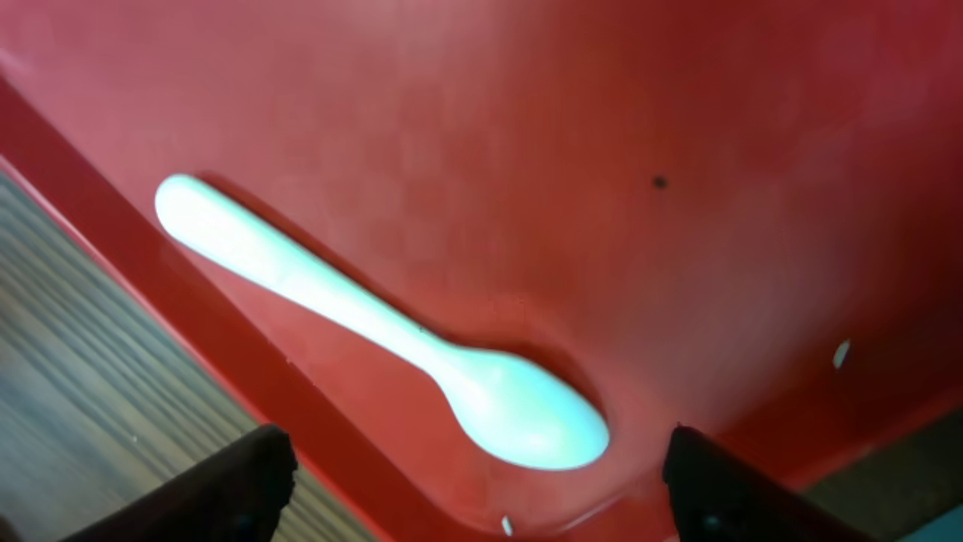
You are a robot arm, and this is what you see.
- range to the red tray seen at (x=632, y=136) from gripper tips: 8.6 cm
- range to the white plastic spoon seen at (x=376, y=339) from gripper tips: 7.1 cm
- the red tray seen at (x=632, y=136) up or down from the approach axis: up
